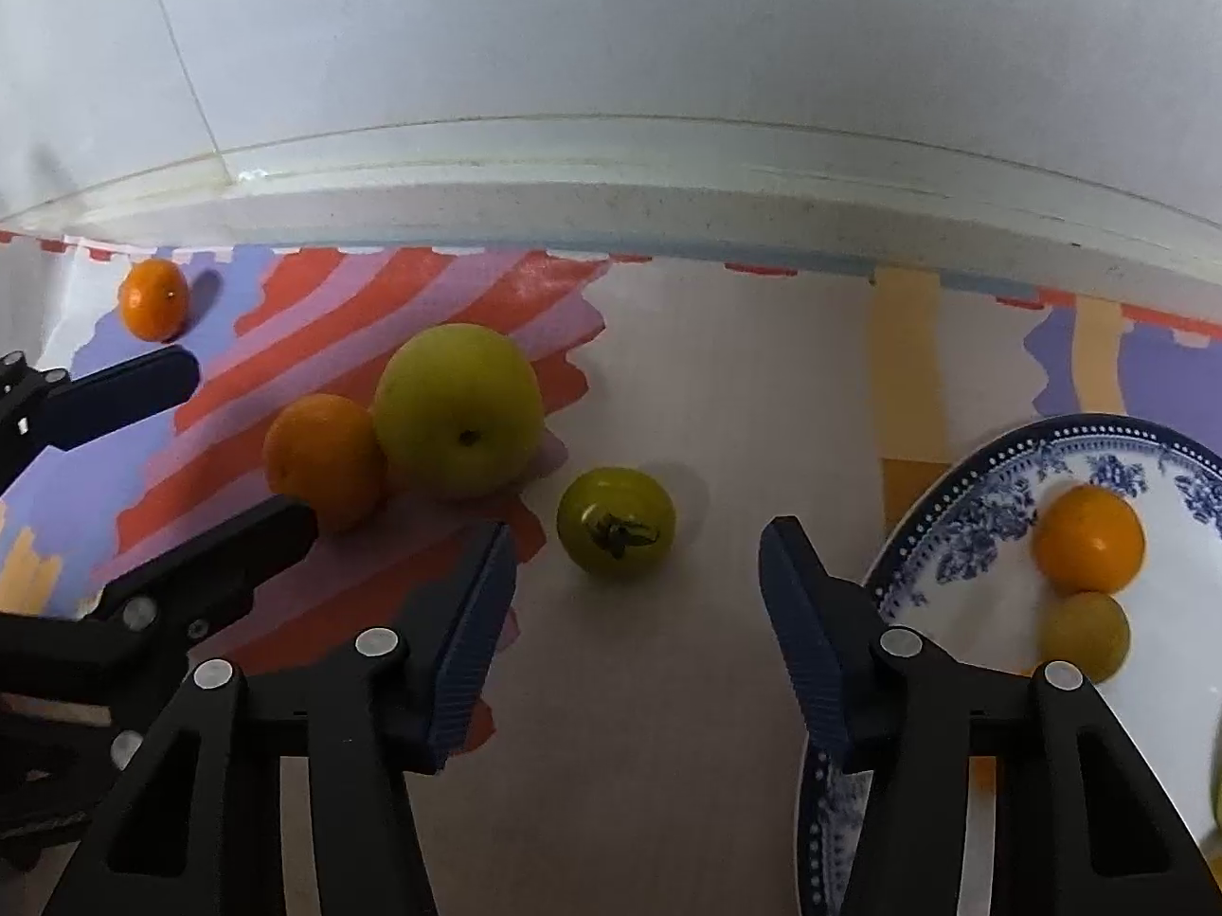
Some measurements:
For the small tomato at <617, 522>, the width is 3.0 centimetres.
The mat at <724, 716> and the plate at <1131, 451> differ in depth, and the closer of them is the mat.
